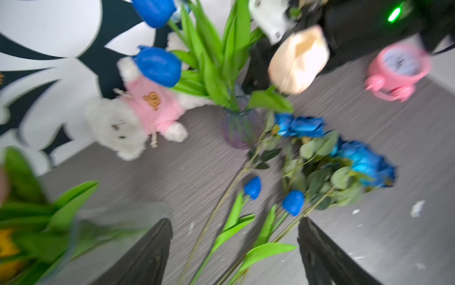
Which has fewer pixel columns between it and the image's right edge: the leaf located at (x=269, y=249) or the plush toy located at (x=147, y=109)? the leaf
Suppose the plush toy located at (x=147, y=109) leans over sideways onto the leaf located at (x=269, y=249). Which side of the plush toy located at (x=147, y=109) should be propped, left or right, camera's view? right
